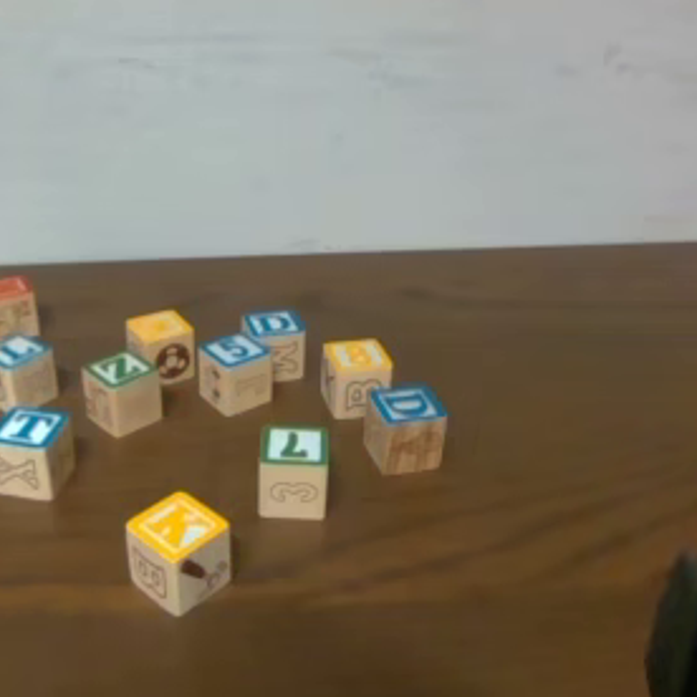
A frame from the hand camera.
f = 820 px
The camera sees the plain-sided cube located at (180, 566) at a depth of 30.5 centimeters.
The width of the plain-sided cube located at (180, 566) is 4.4 centimeters.
